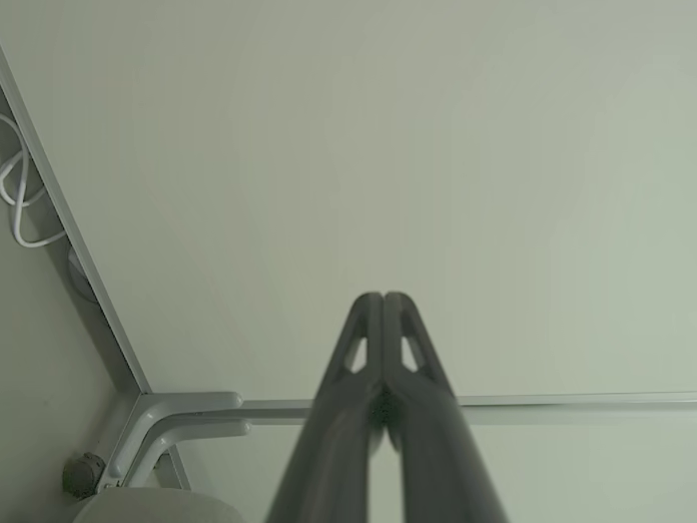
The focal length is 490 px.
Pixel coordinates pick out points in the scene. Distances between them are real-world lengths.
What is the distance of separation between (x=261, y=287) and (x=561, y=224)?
0.458 meters

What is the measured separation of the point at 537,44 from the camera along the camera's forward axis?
0.554 meters

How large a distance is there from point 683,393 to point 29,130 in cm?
110.5

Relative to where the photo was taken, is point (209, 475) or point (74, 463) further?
point (209, 475)

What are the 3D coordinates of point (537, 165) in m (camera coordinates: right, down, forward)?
(0.250, -0.127, 0.629)

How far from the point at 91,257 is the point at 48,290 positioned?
95 millimetres

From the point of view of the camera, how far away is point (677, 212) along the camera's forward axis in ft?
2.102

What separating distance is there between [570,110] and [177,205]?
0.540 metres

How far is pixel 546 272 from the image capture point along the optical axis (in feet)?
2.346

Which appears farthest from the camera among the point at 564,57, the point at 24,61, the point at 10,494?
the point at 10,494

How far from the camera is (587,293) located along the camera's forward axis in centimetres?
72.9

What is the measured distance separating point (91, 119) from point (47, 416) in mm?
456

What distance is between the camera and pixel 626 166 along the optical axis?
0.616 m

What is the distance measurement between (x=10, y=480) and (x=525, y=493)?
35.11 inches

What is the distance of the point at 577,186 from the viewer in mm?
640

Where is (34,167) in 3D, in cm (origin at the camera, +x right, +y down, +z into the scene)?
(-46.4, -13.9, 76.6)

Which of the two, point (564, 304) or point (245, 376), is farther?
point (245, 376)

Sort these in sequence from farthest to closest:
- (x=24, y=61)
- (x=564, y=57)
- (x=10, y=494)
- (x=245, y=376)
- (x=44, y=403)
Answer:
(x=245, y=376), (x=44, y=403), (x=10, y=494), (x=24, y=61), (x=564, y=57)

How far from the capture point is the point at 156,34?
59.0cm

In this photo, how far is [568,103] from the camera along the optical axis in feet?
1.914

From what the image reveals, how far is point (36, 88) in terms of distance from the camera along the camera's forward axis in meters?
0.636

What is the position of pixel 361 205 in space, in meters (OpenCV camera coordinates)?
(0.019, -0.078, 0.687)

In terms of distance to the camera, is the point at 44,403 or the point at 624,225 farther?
the point at 44,403
